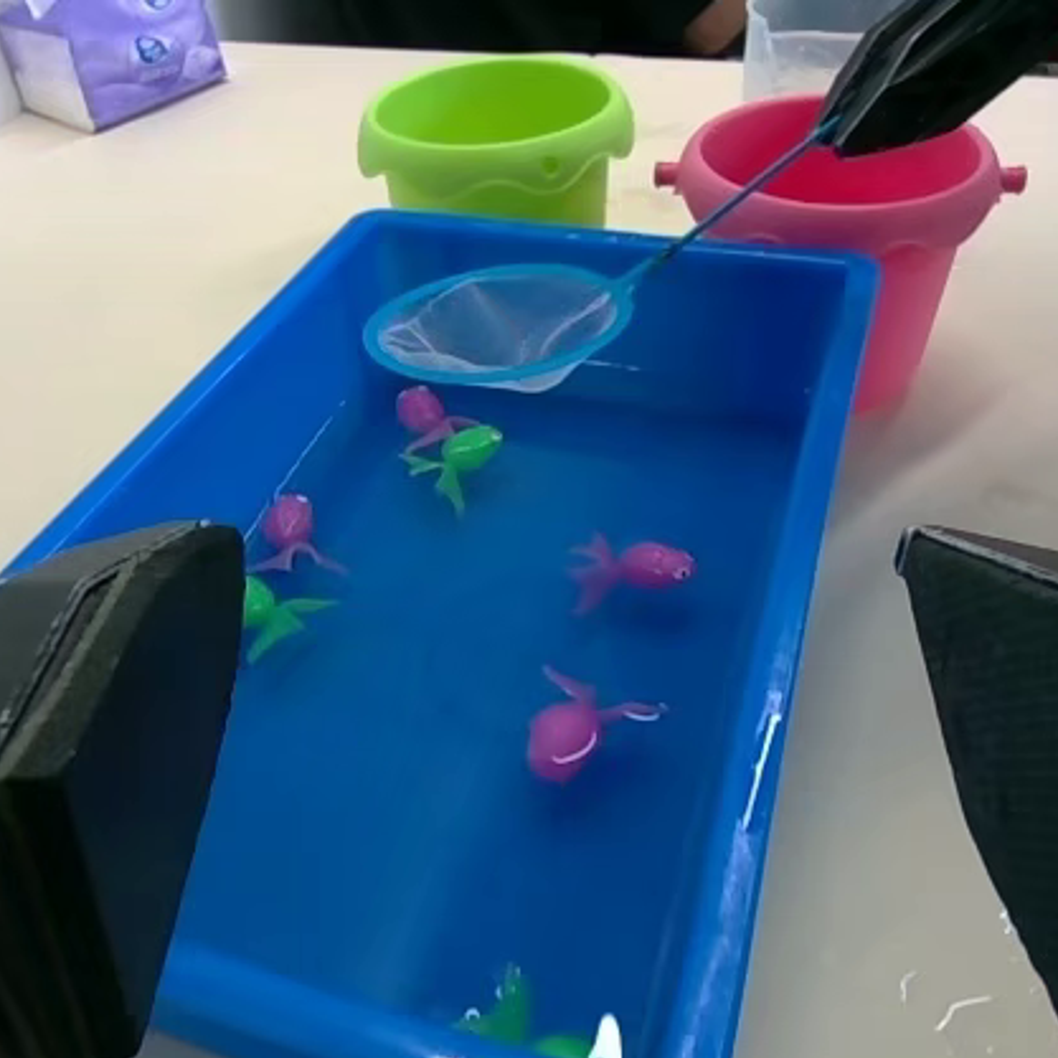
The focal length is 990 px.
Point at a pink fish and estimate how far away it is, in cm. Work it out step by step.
Pixel: (648, 564)
Edges: (574, 578), (671, 548)
Size in the image = √((671 − 574)² + (578 − 548)²) = 102 px
Physical size ≈ 3.1 cm
Depth = focal length × physical size ÷ size in the image = 990 × 3.1 ÷ 102 = 30.1 cm
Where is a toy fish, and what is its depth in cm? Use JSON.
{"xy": [285, 526], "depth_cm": 32.8}
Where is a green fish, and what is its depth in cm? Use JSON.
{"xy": [465, 450], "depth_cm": 35.4}
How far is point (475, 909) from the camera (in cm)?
23.2
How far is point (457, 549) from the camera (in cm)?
33.1
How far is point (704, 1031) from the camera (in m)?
0.156
